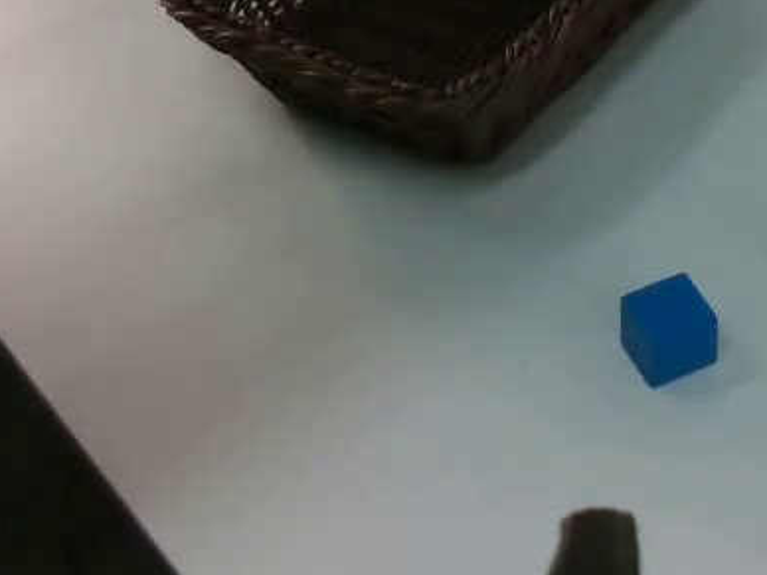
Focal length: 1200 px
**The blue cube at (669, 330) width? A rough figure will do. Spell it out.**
Four centimetres.

